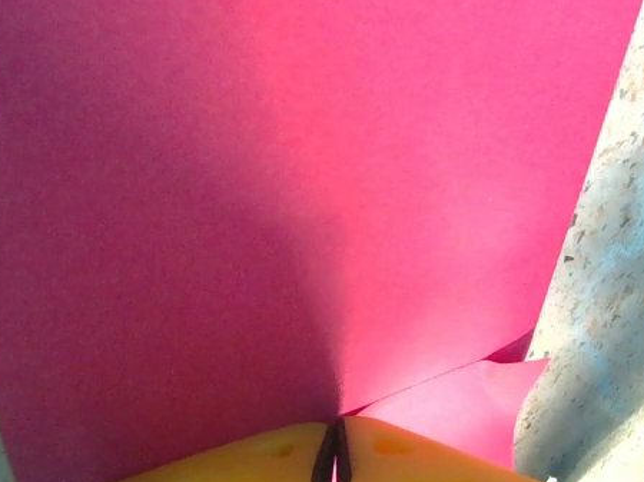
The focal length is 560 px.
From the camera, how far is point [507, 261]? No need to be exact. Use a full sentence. The z-distance from the camera to point [507, 261] is 10 centimeters.
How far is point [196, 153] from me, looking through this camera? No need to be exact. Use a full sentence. The distance between the lens and point [196, 153] is 6 centimeters.
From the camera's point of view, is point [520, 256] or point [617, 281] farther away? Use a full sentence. Of point [617, 281] and point [520, 256], the one farther from the camera is point [617, 281].
